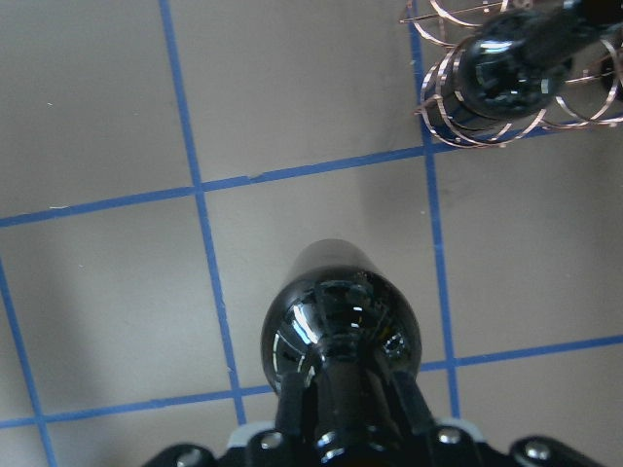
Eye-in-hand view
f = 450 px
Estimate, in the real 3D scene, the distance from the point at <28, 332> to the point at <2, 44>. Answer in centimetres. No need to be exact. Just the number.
32
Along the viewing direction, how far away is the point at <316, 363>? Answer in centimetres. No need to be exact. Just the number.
17
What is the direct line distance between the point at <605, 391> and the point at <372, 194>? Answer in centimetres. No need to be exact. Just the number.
35
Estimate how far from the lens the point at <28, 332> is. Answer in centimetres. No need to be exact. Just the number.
52
